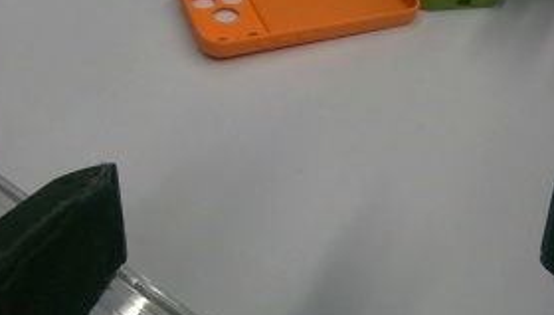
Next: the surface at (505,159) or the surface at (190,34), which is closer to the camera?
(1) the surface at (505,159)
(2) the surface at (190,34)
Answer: 1
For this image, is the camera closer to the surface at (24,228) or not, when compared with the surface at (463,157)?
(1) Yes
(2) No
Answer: 1
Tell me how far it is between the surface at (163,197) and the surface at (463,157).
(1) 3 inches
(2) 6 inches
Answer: 2
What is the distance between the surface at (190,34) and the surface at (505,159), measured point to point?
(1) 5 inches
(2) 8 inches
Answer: 2
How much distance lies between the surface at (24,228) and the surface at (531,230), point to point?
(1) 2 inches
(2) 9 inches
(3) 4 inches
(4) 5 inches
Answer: 2
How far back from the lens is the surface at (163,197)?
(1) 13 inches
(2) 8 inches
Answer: 2
